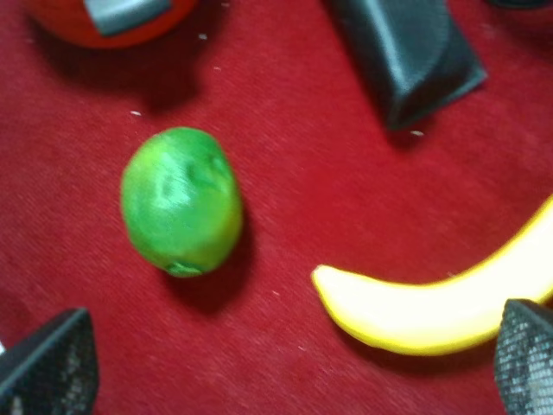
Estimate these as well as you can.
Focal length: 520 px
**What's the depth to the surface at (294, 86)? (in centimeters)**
Maybe 34.0 centimeters.

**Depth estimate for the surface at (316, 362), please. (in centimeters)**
It's 29.6 centimeters away.

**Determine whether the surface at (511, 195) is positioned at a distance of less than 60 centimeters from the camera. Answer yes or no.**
yes

